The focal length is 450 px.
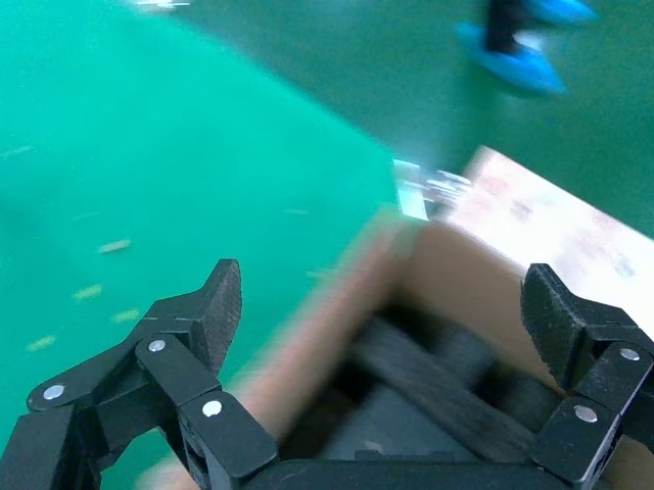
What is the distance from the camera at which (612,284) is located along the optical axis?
0.450 meters

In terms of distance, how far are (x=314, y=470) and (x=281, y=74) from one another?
59.2 cm

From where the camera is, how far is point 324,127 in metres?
0.545

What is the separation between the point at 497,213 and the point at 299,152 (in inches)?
9.49

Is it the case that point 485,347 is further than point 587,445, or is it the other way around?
point 485,347

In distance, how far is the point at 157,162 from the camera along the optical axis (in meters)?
0.558

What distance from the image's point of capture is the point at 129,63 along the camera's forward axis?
60.7 centimetres

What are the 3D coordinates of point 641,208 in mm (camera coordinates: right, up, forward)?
(352, 41, 474)

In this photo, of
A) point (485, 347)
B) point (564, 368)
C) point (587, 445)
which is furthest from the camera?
point (485, 347)

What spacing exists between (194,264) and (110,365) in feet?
1.401

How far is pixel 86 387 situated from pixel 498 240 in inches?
17.98

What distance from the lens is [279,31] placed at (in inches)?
24.43

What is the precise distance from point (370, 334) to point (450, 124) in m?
0.286

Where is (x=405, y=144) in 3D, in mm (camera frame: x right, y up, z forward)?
(96, 123, 541)

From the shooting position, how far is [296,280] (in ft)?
1.632

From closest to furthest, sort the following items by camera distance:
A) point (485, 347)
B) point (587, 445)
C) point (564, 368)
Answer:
point (587, 445), point (564, 368), point (485, 347)

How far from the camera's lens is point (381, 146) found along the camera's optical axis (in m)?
0.532

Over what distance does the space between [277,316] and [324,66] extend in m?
0.335

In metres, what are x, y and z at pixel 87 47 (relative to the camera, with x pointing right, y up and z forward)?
(-0.323, 0.267, 0.624)

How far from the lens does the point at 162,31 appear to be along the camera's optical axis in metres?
0.615

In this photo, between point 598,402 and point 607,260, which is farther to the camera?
point 607,260

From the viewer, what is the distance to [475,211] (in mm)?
494
